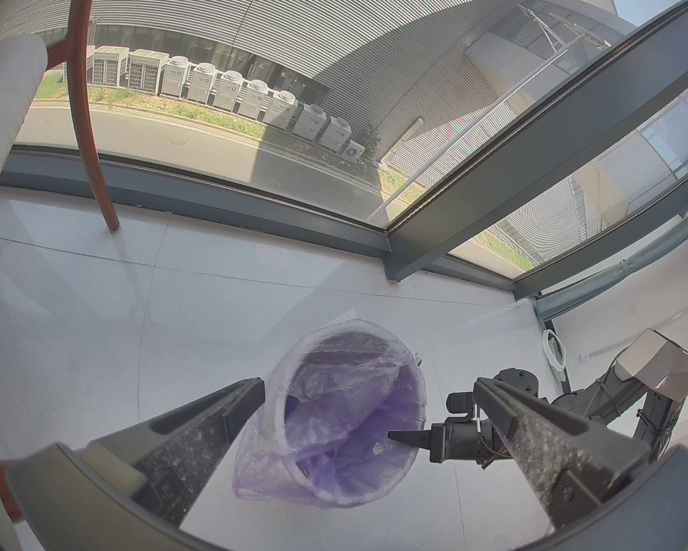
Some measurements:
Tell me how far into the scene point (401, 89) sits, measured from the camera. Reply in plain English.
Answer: In this image, the depth of point (401, 89) is roughly 35.5 centimeters.
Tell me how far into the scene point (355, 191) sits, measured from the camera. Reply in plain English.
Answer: In this image, the depth of point (355, 191) is roughly 60.4 centimeters.
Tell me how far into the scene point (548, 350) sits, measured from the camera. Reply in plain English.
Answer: In this image, the depth of point (548, 350) is roughly 154.9 centimeters.
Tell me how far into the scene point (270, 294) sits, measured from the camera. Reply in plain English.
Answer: In this image, the depth of point (270, 294) is roughly 51.3 centimeters.
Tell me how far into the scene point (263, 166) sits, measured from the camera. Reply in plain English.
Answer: In this image, the depth of point (263, 166) is roughly 49.1 centimeters.
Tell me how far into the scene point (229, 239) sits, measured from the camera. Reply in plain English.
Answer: In this image, the depth of point (229, 239) is roughly 51.0 centimeters.
